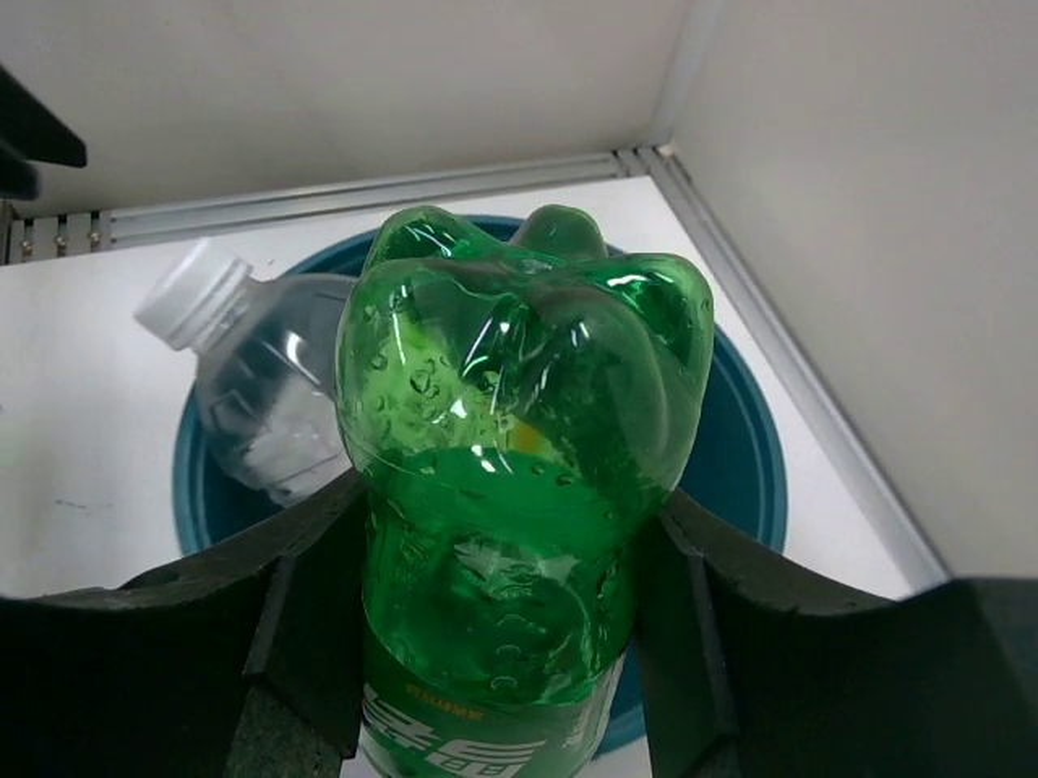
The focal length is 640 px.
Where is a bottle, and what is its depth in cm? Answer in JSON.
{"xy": [521, 380], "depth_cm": 8.6}
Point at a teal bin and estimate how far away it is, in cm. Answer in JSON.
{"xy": [733, 477], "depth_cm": 30.2}
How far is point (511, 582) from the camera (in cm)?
9.7
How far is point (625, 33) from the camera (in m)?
0.718
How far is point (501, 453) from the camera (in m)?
0.087
